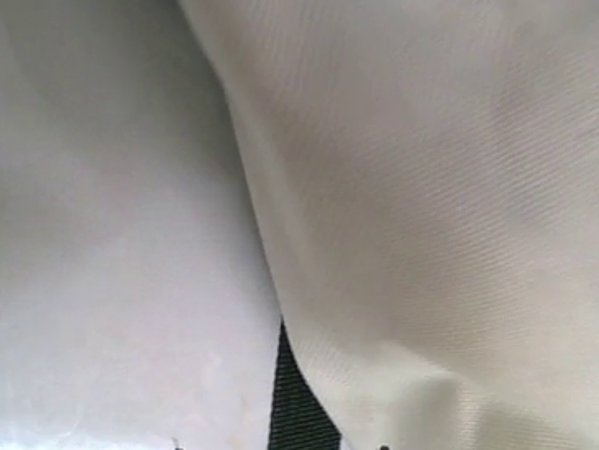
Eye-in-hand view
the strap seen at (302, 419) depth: 17.5cm.
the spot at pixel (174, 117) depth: 13.6cm.
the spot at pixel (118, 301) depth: 13.7cm.
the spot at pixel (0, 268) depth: 12.1cm.
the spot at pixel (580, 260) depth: 13.6cm.
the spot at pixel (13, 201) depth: 12.0cm.
